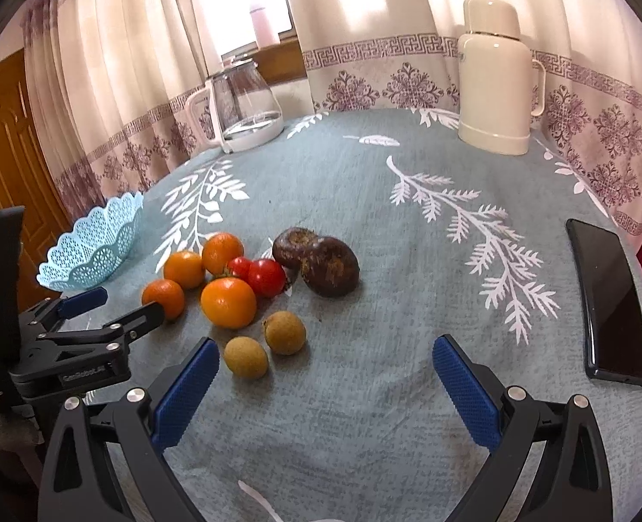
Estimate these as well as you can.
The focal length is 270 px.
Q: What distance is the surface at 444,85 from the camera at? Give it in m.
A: 0.451 meters.
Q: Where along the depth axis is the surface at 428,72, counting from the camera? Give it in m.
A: 0.446 meters.
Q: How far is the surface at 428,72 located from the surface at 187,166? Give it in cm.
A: 57.5 centimeters.
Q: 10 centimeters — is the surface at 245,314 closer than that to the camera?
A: No.
